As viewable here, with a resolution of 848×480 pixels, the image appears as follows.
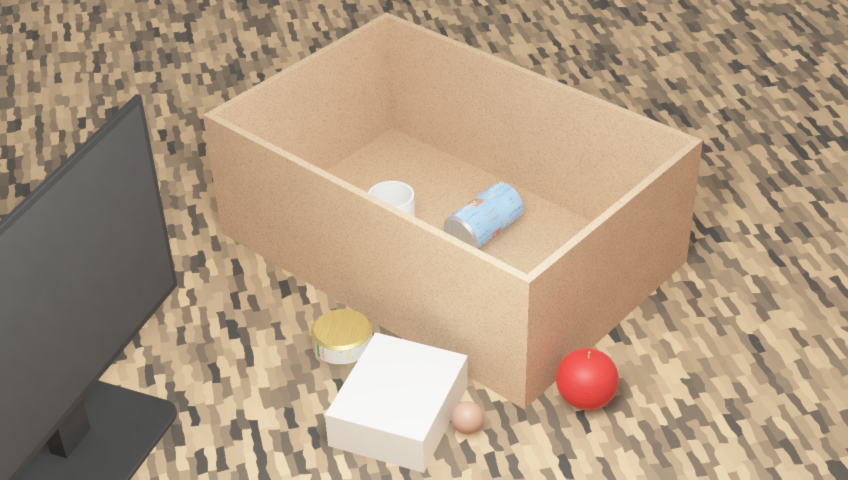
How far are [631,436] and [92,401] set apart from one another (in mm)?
716

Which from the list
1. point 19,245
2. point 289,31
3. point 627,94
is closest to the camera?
point 19,245

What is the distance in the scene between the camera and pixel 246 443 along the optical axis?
1645mm

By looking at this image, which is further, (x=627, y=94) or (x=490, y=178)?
(x=627, y=94)

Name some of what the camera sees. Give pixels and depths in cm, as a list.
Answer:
- box (397, 402): 161.4 cm
- can (485, 215): 191.2 cm

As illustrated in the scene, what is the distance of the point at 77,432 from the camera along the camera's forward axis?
5.343 feet

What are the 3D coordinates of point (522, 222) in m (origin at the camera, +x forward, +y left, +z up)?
(1.993, -0.155, 0.028)

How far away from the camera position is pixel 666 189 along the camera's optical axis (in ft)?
5.734

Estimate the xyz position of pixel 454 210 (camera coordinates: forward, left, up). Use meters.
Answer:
(2.022, -0.049, 0.047)

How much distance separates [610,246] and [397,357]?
319 mm

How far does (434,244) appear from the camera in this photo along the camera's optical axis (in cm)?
163.4

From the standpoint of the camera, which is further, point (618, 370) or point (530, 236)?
point (530, 236)

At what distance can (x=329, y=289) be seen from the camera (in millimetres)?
1862

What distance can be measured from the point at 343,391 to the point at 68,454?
36.0 centimetres

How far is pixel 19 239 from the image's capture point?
4.623 feet

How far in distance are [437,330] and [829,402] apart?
20.80 inches

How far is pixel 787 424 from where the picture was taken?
1.647 meters

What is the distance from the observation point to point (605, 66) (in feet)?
7.760
